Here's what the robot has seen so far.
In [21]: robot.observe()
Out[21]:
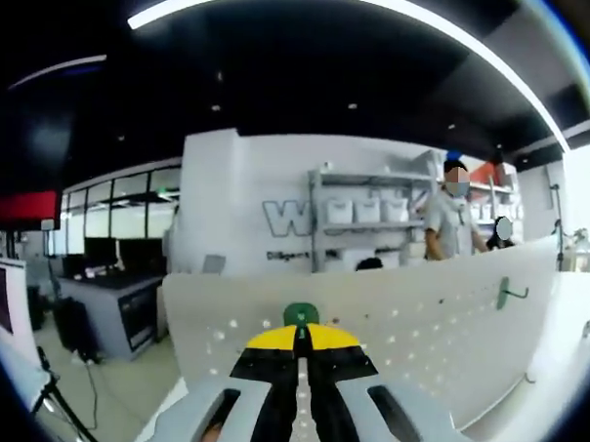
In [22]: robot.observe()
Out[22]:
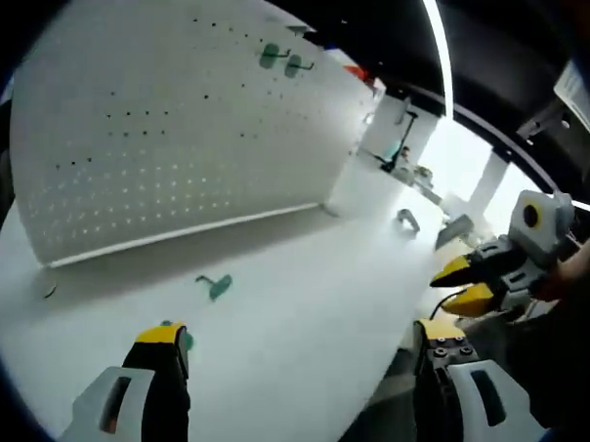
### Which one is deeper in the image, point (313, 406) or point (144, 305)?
point (144, 305)

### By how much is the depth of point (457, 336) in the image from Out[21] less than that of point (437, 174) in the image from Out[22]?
414 cm

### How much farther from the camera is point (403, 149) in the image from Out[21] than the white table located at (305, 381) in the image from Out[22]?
258 cm

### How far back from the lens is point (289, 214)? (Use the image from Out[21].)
264 cm

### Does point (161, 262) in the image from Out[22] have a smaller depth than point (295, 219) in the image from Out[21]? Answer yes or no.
yes

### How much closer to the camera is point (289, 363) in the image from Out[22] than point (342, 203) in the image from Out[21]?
183 cm

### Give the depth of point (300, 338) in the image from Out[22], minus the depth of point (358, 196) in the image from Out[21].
-241 cm

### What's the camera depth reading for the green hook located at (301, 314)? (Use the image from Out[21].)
12 cm

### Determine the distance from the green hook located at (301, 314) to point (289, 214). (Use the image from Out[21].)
252 cm

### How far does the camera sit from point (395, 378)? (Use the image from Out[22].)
21 cm

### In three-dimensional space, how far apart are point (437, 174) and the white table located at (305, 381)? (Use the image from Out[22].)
562 cm

